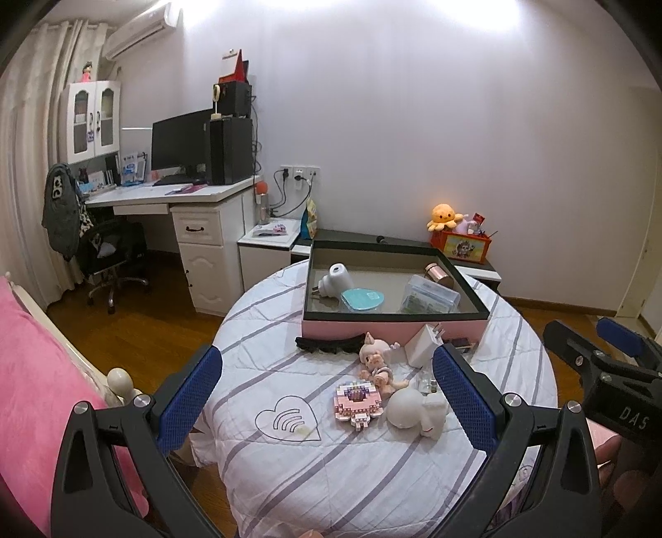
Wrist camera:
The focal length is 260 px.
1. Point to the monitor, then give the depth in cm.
(x=178, y=144), 130 centimetres
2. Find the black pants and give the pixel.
not in frame
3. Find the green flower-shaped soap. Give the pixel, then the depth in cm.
can't see any green flower-shaped soap
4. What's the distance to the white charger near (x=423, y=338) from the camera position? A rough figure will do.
about 31 centimetres
